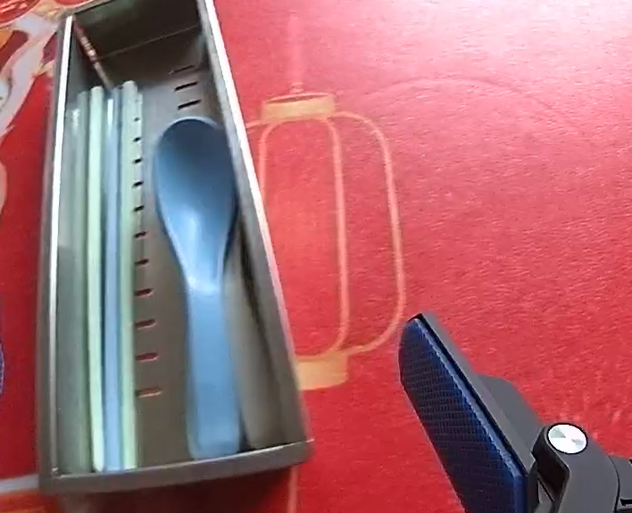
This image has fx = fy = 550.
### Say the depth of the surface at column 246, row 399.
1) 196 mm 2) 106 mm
1) 196 mm

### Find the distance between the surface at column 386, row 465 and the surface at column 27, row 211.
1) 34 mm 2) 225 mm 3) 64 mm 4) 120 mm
2) 225 mm

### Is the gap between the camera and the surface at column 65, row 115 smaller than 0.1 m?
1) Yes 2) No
2) No

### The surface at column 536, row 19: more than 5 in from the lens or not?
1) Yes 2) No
1) Yes

